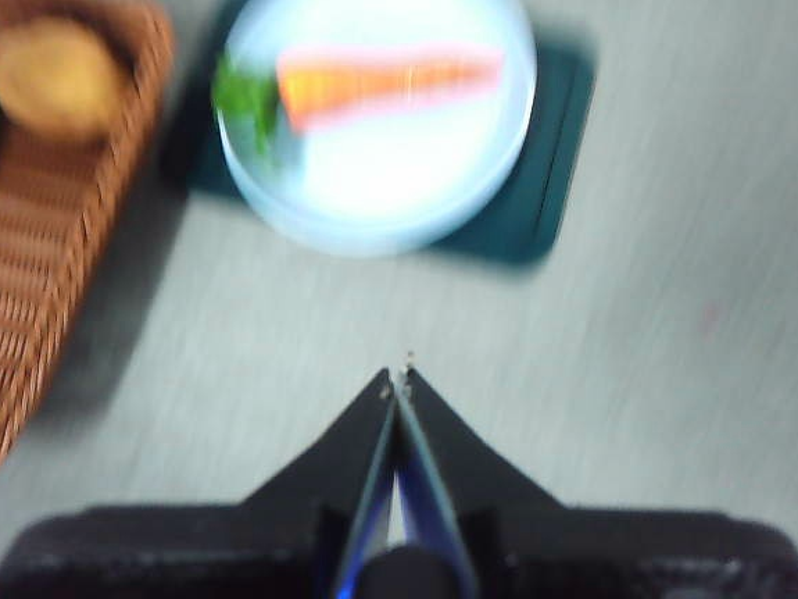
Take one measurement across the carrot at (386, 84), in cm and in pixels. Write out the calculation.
Actual size: about 13.5 cm
Edges: (281, 94), (497, 74)
Size in the image = sqrt((497 - 281)^2 + (94 - 74)^2) = 217 px
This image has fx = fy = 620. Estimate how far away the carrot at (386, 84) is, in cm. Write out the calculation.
Distance from the camera = focal length * actual size / size in the image = 620 * 13.5 / 217 = 38.6 cm
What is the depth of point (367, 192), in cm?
39.3
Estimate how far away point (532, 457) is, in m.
0.351
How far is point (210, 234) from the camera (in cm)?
40.5
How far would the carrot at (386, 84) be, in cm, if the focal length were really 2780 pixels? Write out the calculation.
Distance from the camera = focal length * actual size / size in the image = 2780 * 13.5 / 217 = 172.9 cm
